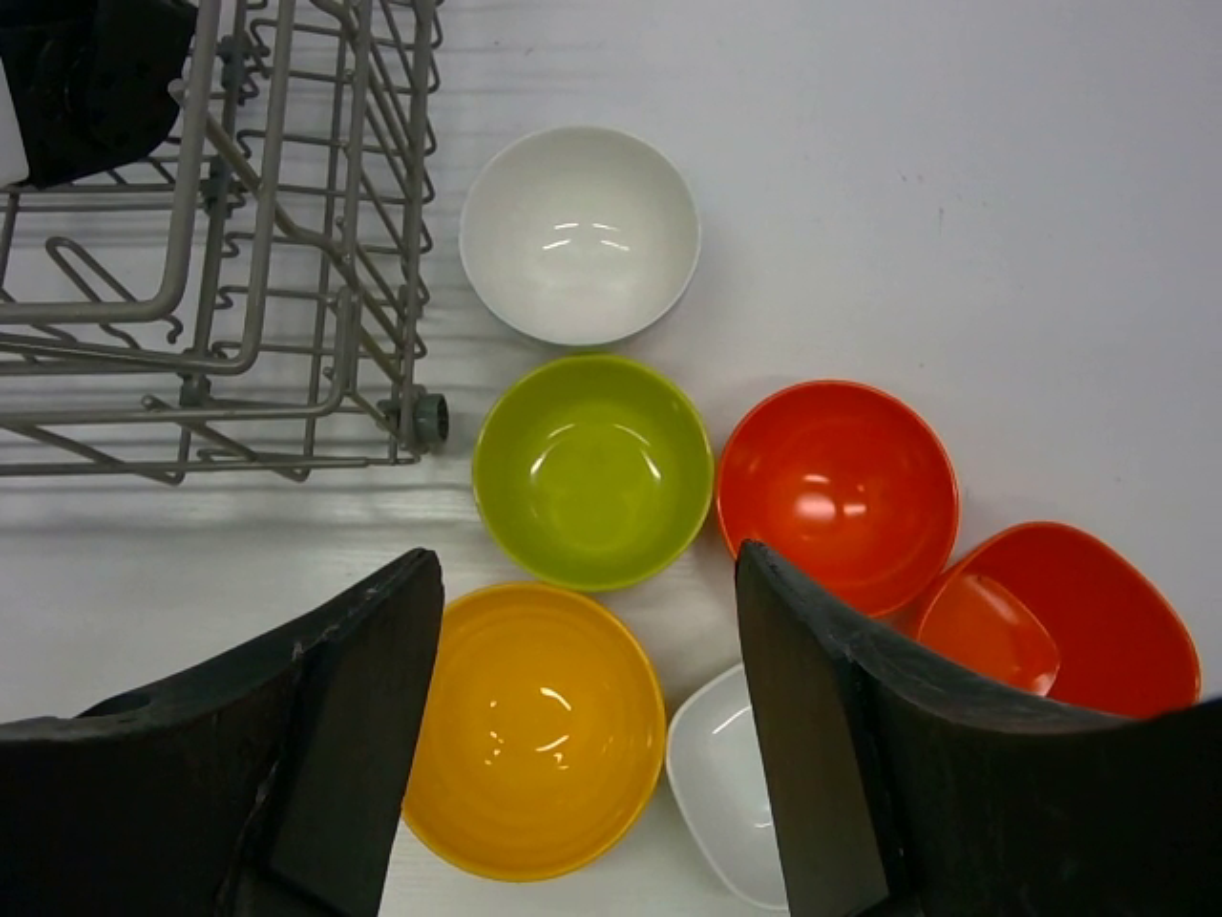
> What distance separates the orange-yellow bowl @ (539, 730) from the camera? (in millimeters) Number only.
357
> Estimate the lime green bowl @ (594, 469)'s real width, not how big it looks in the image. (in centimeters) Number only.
11.3
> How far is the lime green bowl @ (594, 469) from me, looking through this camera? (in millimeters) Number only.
396
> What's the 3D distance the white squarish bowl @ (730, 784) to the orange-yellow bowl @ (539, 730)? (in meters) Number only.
0.097
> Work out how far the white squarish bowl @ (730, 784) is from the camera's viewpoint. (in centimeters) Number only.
36.6
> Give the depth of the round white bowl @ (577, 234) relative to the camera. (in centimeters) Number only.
41.1
